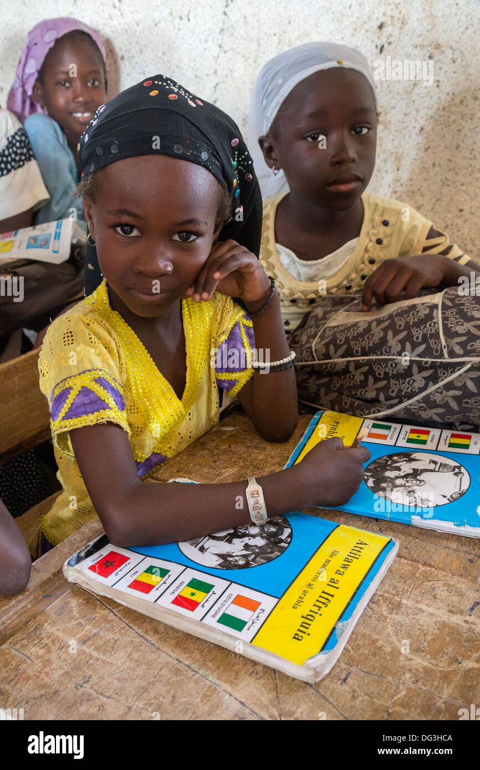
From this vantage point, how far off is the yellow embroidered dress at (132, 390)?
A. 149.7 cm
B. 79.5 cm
B
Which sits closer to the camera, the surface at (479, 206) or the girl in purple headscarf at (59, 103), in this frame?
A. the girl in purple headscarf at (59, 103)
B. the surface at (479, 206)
B
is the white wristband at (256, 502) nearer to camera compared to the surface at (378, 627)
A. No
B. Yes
A
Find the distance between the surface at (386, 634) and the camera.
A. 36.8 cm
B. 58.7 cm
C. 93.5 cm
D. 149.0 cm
B
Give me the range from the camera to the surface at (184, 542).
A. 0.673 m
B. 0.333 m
A
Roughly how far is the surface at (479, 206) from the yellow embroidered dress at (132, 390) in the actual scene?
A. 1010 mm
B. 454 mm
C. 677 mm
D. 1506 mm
C
